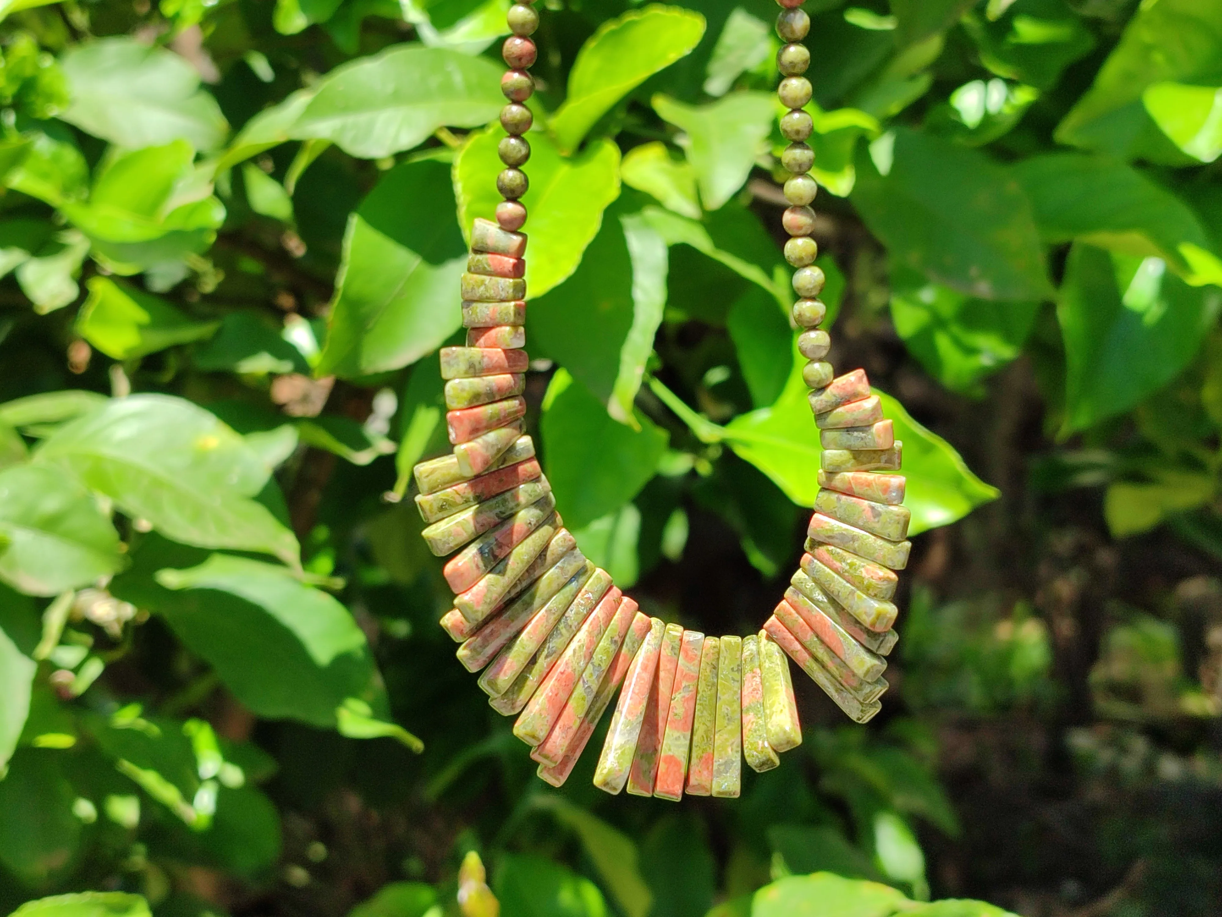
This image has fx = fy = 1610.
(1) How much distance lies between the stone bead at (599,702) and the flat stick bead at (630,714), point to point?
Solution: 0.8 cm
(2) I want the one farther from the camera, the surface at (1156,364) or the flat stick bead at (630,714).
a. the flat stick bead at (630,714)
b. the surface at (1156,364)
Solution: b. the surface at (1156,364)
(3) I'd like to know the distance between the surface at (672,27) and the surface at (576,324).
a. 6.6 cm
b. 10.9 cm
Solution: a. 6.6 cm
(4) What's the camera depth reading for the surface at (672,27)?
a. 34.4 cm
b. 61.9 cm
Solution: a. 34.4 cm
